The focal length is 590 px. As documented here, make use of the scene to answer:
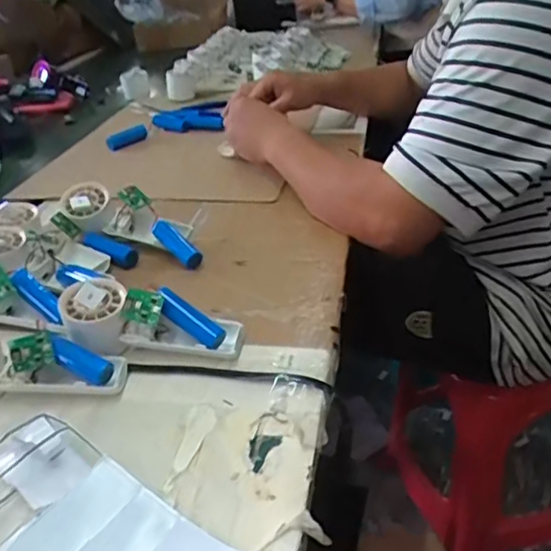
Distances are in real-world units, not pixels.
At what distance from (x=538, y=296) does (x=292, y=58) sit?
0.826m

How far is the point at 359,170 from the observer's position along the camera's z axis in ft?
2.275

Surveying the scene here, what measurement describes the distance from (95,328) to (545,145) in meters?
0.480

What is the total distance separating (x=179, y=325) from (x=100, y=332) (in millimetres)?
69

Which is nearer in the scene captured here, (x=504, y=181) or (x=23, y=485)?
(x=23, y=485)

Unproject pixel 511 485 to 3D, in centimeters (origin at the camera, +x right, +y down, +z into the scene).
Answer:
(48.4, 43.0, 121.0)

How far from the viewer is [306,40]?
1.414 metres

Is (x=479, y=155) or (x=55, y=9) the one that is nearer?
(x=479, y=155)

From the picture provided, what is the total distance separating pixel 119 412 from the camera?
18.63 inches

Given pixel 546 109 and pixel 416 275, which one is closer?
pixel 546 109

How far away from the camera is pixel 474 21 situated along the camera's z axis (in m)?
0.575

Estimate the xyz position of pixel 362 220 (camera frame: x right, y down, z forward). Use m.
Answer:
(0.099, -0.062, 0.669)

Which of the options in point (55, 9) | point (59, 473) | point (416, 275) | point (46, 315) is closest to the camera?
point (59, 473)

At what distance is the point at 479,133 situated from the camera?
58.7cm

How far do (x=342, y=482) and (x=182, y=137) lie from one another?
682 millimetres

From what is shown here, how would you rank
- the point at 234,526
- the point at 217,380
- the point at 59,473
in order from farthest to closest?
the point at 217,380 → the point at 59,473 → the point at 234,526

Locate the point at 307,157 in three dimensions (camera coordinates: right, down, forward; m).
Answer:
(0.041, -0.150, 0.753)

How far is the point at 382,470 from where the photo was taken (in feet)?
4.034

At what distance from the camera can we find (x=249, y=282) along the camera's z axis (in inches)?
24.09

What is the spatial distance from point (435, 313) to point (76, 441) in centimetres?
50.9

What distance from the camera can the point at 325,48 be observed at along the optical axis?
56.03 inches

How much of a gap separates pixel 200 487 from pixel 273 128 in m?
0.513

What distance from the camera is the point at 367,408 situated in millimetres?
1419
